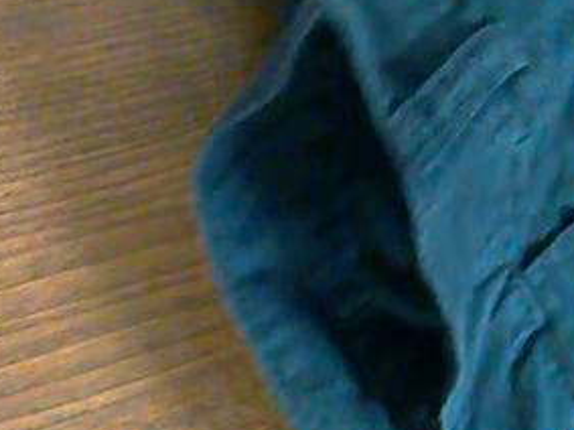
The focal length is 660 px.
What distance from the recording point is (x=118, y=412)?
0.554 feet

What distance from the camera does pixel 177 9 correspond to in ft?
0.601

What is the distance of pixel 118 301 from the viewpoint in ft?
0.563

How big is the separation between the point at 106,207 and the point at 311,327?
0.062 m

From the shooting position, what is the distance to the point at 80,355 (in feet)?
0.551

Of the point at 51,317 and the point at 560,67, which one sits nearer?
the point at 51,317

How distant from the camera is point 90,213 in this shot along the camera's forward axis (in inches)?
6.78

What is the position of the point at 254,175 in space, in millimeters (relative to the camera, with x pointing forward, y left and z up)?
(179, 8, 10)

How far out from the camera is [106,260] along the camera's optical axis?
0.172 m

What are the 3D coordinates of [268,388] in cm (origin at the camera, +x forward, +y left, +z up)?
(17.9, 0.5, -4.7)

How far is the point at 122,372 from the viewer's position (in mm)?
170

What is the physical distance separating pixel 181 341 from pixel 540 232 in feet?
0.374

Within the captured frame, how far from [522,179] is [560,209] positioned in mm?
18

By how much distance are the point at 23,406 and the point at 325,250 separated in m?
0.086

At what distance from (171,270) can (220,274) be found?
1.4 centimetres

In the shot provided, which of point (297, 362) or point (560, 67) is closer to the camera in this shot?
point (297, 362)

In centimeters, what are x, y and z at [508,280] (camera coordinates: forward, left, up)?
(19.6, -6.8, -2.0)

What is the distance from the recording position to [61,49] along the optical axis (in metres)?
0.175

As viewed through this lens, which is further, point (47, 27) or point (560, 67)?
point (560, 67)

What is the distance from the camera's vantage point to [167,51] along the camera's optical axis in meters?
0.181

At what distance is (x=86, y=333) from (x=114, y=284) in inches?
0.55
